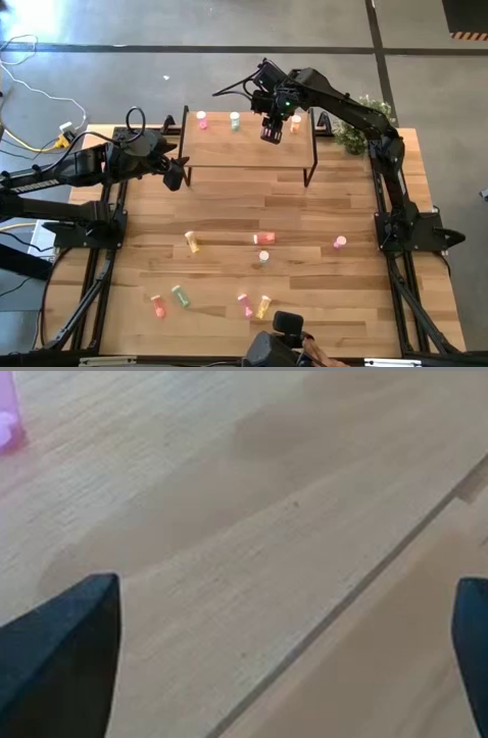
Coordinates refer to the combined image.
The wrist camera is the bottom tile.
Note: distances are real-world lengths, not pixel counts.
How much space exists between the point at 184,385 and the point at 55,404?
53 millimetres

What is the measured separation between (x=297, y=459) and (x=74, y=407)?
91mm

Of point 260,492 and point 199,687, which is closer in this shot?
point 199,687

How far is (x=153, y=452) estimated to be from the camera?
26.7 centimetres

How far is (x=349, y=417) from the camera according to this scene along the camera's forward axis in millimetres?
286

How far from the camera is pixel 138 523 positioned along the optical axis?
0.819ft

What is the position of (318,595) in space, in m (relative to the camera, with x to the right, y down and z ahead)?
(0.025, 0.013, 0.238)

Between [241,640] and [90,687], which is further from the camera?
[241,640]

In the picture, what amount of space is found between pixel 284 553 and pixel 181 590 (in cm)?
3.8

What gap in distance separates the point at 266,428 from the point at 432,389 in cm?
7.7

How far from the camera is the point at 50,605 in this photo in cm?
9.3

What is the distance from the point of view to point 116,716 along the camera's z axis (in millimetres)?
211

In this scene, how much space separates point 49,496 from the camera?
9.94 inches

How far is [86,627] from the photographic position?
0.284 ft

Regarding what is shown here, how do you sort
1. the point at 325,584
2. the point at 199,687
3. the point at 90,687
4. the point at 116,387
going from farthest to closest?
the point at 116,387 → the point at 325,584 → the point at 199,687 → the point at 90,687

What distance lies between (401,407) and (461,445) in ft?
0.096

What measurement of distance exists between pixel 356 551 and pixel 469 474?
0.062m

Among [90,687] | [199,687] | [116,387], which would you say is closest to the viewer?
[90,687]

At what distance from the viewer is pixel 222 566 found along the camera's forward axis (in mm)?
243

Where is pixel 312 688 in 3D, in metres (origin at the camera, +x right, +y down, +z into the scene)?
(0.036, 0.069, 0.378)

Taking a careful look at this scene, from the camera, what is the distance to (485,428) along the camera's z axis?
11.37 inches

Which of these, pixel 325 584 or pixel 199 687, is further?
pixel 325 584

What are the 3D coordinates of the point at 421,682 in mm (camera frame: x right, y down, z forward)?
(95, 67, 386)
